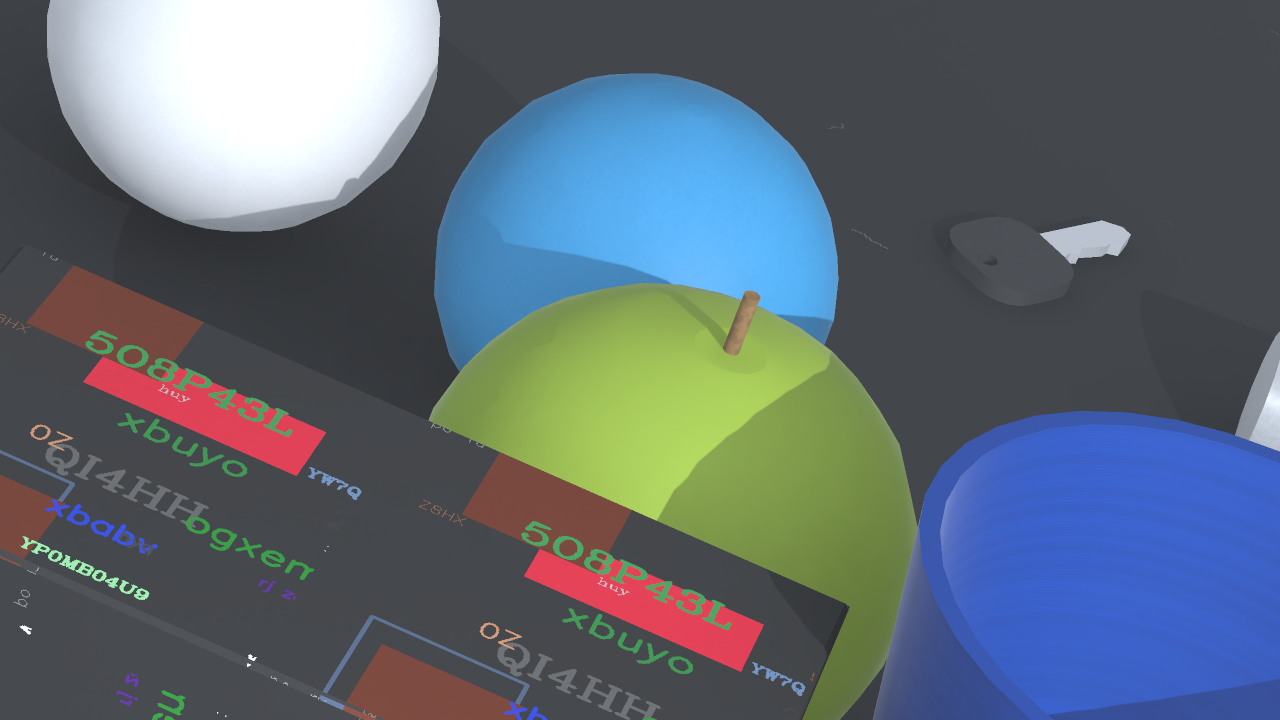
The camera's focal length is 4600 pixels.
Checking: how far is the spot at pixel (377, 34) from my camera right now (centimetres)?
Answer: 75.9 cm
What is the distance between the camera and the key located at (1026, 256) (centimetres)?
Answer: 86.1 cm
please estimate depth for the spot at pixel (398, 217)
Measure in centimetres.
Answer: 81.4 cm
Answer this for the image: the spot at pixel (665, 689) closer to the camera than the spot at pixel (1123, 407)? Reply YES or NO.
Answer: YES
